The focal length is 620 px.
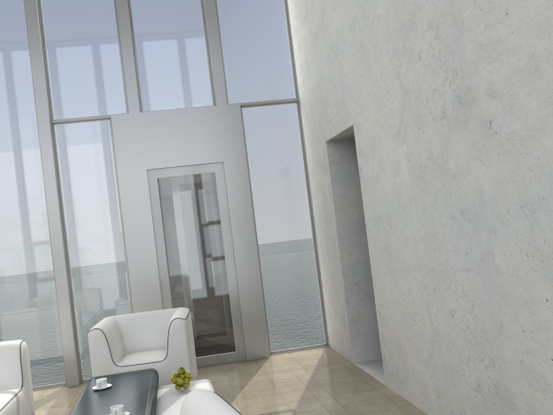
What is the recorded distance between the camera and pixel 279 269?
22.1 ft

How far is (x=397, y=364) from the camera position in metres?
4.63

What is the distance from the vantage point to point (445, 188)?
139 inches

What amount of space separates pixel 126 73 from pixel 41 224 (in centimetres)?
179

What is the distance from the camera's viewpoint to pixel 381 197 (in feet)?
15.0

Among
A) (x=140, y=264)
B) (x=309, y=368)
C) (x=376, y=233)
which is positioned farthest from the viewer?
(x=140, y=264)

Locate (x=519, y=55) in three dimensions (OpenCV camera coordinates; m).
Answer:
(1.03, -0.64, 2.67)

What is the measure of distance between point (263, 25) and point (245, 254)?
251cm

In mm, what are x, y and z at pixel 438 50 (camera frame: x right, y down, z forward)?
(878, -852, 3406)

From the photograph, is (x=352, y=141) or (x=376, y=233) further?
(x=352, y=141)

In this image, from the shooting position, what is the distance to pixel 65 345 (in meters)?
6.22

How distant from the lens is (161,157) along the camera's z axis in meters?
6.47

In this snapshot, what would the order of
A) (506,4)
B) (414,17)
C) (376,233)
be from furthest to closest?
1. (376,233)
2. (414,17)
3. (506,4)

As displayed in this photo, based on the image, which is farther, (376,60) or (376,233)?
(376,233)

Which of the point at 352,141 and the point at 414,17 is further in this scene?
the point at 352,141

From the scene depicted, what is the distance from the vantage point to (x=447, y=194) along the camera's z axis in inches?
138

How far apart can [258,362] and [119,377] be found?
6.73ft

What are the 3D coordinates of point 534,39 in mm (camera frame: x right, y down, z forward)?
(1045, -680, 2558)

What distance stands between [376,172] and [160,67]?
3076mm

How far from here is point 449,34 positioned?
3.26m

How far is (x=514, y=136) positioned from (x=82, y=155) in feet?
15.7

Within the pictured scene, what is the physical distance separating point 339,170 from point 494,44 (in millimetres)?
3127

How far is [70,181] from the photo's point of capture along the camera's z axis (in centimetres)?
642
